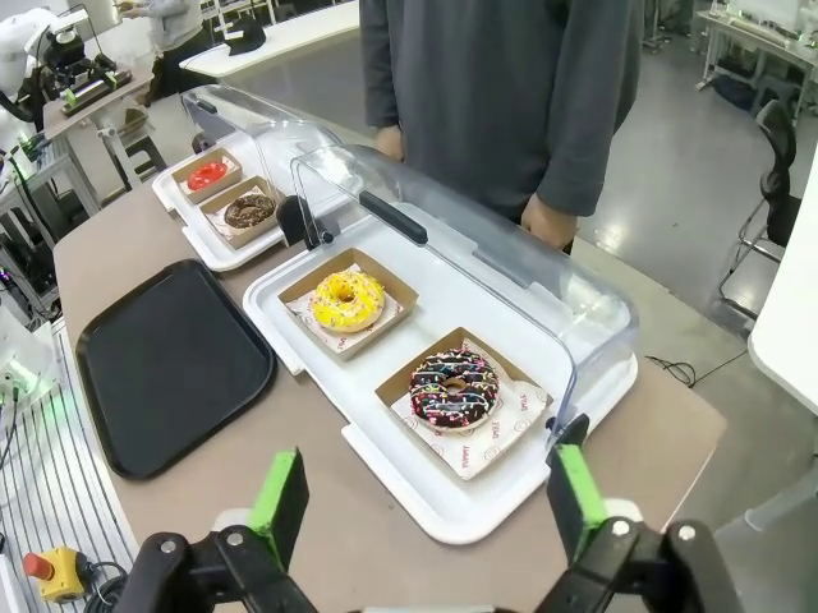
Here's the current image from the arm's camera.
To spot the black tray at (174,363) near the beginning of an edge-to-edge sweep of the photo, should the sweep begin at the right or left edge? left
Imagine arms parked at each side of the frame. Which arm, right or left, would need to stretch more to reach the black tray at (174,363)? right
